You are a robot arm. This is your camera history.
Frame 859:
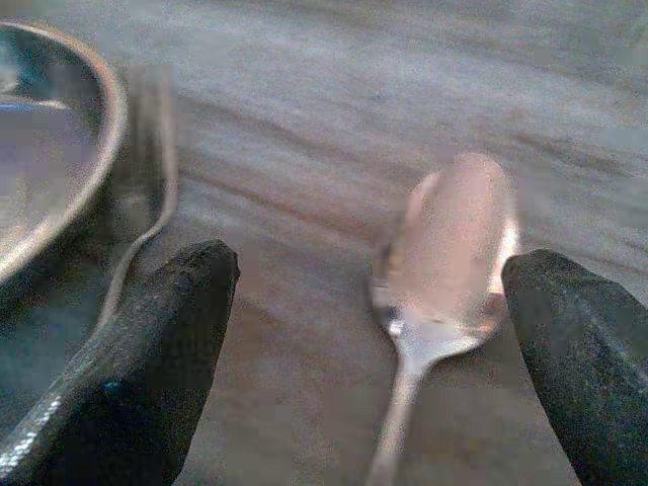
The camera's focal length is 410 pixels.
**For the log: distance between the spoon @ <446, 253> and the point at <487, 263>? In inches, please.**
0.5 in

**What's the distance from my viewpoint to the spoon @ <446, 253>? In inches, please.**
4.8 in

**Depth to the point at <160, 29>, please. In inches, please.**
8.7 in

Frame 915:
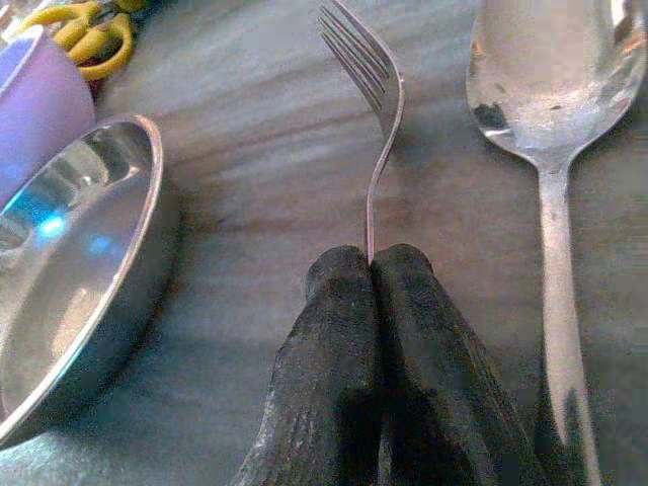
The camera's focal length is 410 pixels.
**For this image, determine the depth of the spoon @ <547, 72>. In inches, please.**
4.5 in

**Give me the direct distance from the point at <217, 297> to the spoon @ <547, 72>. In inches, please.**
4.9 in

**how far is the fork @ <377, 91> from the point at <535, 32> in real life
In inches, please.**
2.0 in

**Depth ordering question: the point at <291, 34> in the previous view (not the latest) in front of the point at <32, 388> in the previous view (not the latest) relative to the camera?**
nope

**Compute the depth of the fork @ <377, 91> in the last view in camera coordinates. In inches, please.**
5.7 in

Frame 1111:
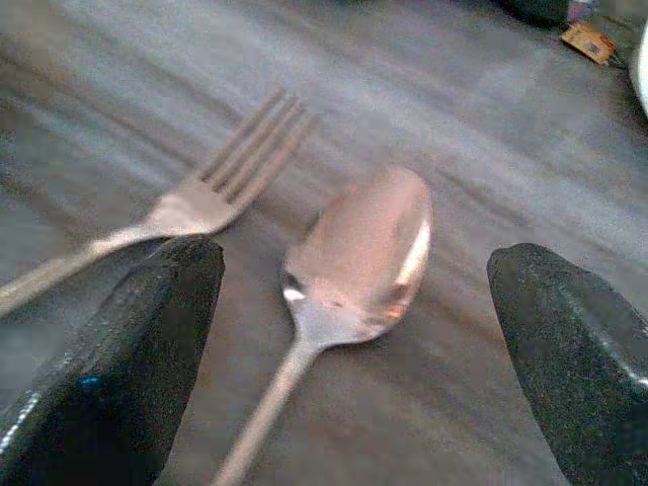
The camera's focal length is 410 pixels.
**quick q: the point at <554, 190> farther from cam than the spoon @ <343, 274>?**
yep

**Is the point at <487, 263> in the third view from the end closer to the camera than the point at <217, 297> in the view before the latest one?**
yep

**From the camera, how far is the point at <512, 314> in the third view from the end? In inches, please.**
3.7 in

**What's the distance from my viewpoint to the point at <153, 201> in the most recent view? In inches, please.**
5.4 in

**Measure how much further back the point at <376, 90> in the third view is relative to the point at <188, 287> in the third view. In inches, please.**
5.9 in

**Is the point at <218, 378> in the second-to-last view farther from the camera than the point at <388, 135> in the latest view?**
nope

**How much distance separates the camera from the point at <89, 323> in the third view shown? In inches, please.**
2.5 in

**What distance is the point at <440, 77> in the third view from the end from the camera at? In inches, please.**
8.0 in

